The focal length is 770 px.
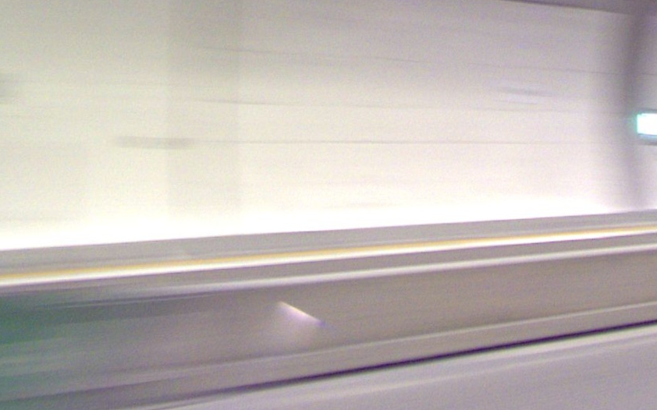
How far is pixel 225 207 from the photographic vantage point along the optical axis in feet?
30.1

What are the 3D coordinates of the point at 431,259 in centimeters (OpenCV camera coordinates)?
(106, 53, 783)

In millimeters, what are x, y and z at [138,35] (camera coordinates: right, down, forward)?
(-2047, -1808, 8804)

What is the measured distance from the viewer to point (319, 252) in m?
8.34

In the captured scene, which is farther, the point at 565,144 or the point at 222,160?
the point at 565,144

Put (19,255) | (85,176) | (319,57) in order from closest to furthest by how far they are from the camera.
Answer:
(19,255) → (85,176) → (319,57)

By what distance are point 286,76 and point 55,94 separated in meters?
2.49

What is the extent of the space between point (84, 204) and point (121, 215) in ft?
1.23

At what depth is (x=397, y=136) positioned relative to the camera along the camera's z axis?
396 inches

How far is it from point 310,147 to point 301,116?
1.28ft

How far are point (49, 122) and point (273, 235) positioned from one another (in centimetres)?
261

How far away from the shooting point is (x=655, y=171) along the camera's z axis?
11577 millimetres

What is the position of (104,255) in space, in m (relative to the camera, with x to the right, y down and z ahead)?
(-2.11, 0.44, 8.01)

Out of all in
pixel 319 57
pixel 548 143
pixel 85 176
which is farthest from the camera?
pixel 548 143

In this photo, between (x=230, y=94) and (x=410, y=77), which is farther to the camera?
(x=410, y=77)

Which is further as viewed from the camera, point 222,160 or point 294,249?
point 222,160

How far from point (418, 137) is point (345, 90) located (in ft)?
3.86

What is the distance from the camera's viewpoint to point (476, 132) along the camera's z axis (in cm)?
1048

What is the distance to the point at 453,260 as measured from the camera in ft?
25.9

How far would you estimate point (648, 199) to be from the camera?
11.4 metres

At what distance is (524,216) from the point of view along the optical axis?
10.5 m

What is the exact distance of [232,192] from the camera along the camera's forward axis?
922 centimetres

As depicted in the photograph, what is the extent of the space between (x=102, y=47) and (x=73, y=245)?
2049 mm
